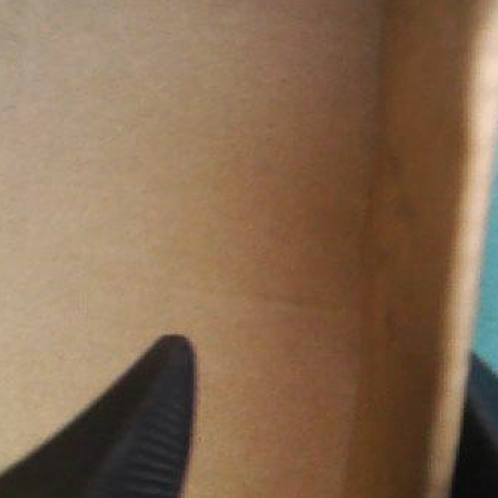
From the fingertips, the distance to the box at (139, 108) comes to 3.8 in.
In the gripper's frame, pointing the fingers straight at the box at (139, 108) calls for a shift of 1.7 in to the left and 1.1 in up.
